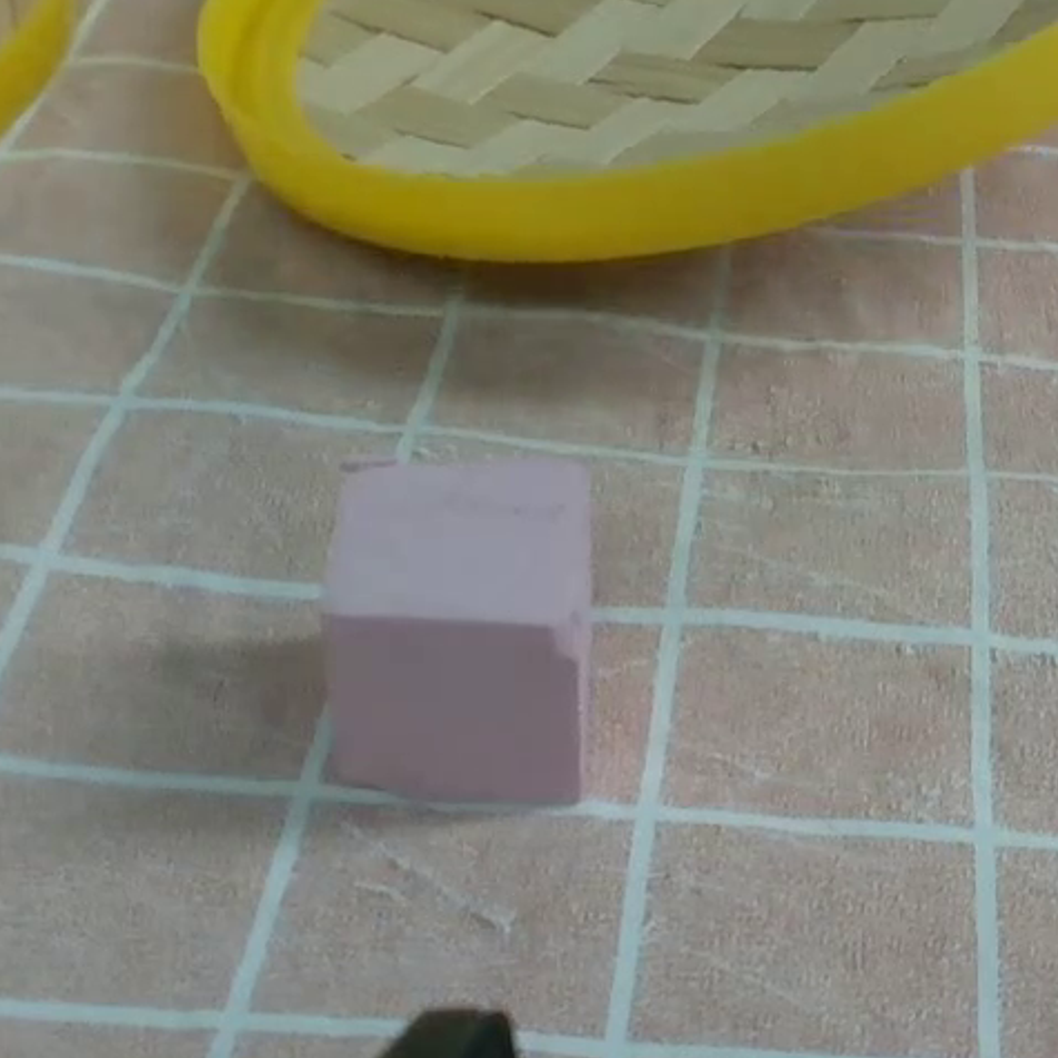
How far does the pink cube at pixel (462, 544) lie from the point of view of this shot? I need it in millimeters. 275 mm
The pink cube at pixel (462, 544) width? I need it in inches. 1.4 in
